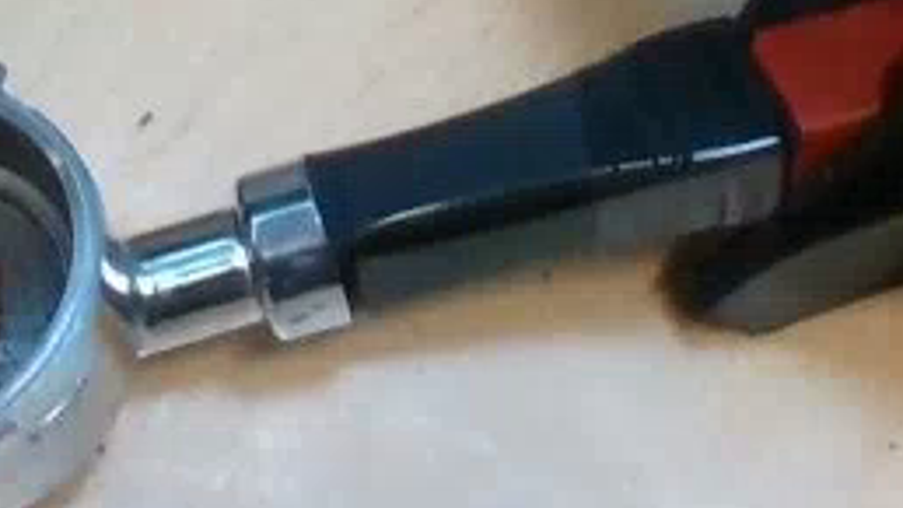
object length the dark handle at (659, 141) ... 7.0 centimeters
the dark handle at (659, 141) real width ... 2.5 centimeters
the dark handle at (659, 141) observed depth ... 31.1 centimeters
